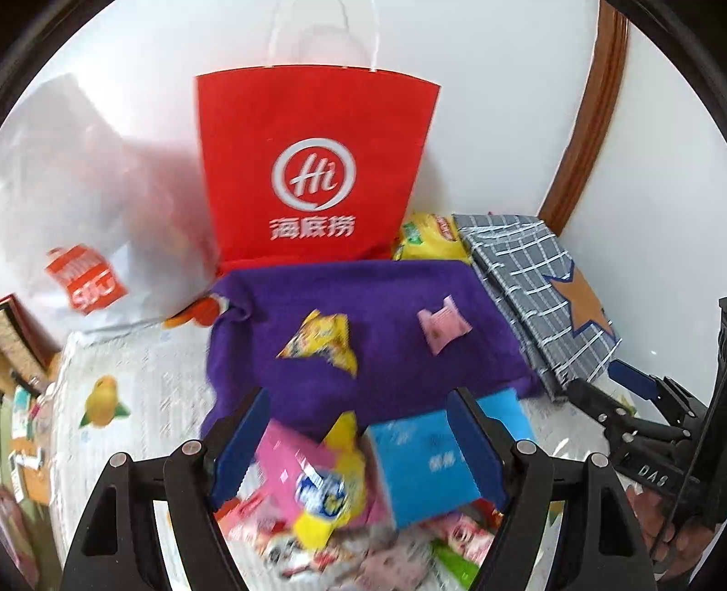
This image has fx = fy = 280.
Prompt: Is the spot at pixel x=405, y=529 farther from the camera than the spot at pixel x=368, y=204, or is it the other way around?
Response: The spot at pixel x=368, y=204

Prompt: From this vantage point, how far off is the spot at pixel x=569, y=452? A rough figure will do. Spell it out.
Response: Twenty-four centimetres

Prompt: Is the spot at pixel x=358, y=215 in excess of 20 centimetres from the lens? Answer yes or no.
Response: Yes

Prompt: Now find how far the spot at pixel x=405, y=529 is from the spot at pixel x=263, y=282. A rough figure will do. Spell it out.
Response: Thirty-one centimetres

Prompt: What's the camera depth reading for the spot at pixel x=535, y=343? A rough figure will do. Spell it out.
Response: Thirty-two centimetres

